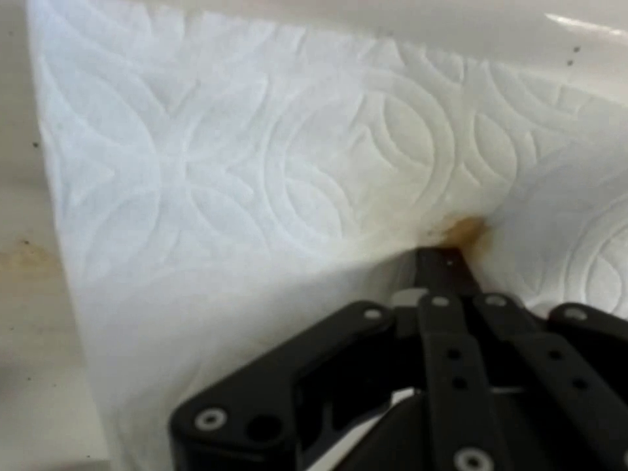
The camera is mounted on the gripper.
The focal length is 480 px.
Could you tell me how far apart the brown stain located at column 467, row 235 and the embossed white paper-towel sheet located at column 203, row 164 really are? Answer: 8.5 centimetres
Report the depth value at the embossed white paper-towel sheet located at column 203, row 164. Answer: 13.7 centimetres
From this vantage point, how far off is the spot at pixel column 587, row 132? Answer: 13.3 centimetres
What's the depth to the spot at pixel column 282, row 282? Answer: 15.6 centimetres
Relative to the camera, is the brown stain located at column 467, row 235 farther off than the spot at pixel column 404, row 70? Answer: Yep
What's the depth to the spot at pixel column 453, row 317? Answer: 11.8 centimetres
How far back from the lens is the spot at pixel column 124, row 138? Answer: 13.4 centimetres
please estimate depth for the spot at pixel column 100, row 245 Answer: 14.6 centimetres
